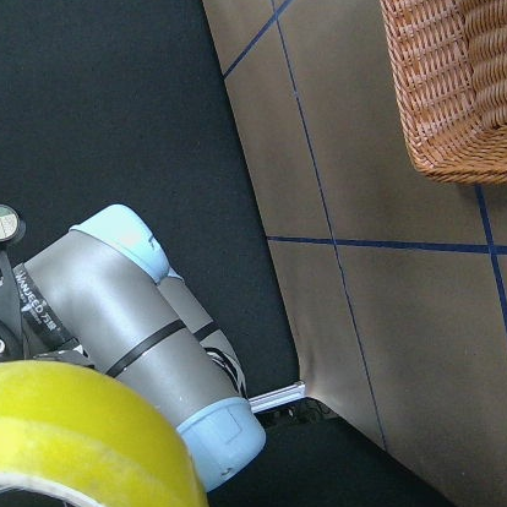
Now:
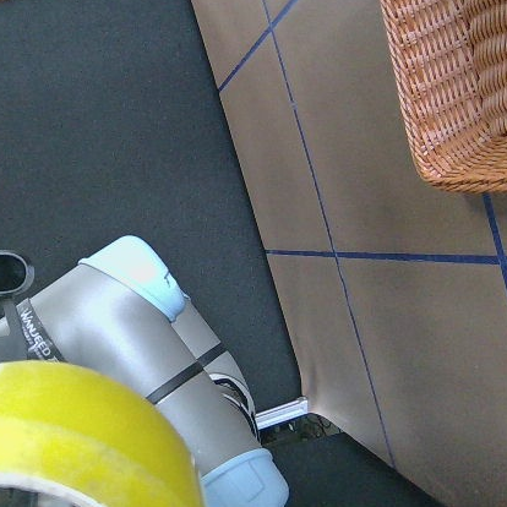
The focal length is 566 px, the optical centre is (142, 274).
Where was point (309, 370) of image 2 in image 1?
[307, 355]
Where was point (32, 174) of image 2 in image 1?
[37, 157]
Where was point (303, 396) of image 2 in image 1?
[300, 380]
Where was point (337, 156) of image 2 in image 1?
[337, 144]
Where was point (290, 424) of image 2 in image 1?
[290, 409]
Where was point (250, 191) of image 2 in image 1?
[253, 178]
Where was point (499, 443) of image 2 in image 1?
[485, 427]
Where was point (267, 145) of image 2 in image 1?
[270, 132]
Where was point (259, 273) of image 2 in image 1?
[259, 259]
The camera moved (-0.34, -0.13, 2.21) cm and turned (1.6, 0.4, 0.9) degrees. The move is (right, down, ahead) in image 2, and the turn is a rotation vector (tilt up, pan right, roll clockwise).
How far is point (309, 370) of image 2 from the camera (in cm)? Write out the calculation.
In image 1: (307, 355)
Lens distortion: small
Without the rotation = (307, 355) rotated by (-1.6, -0.4, -0.9) degrees = (305, 368)
Disparity in x = 305 - 309 = -4 px, too small to triangulate
Depth ≈ 132.8 cm
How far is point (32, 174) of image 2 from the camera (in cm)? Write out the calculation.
In image 1: (37, 157)
Lens distortion: small
Without the rotation = (37, 157) rotated by (-1.6, -0.4, -0.9) degrees = (32, 175)
Disparity in y = 175 - 174 = 1 px, too small to triangulate
Depth ≈ 136.4 cm
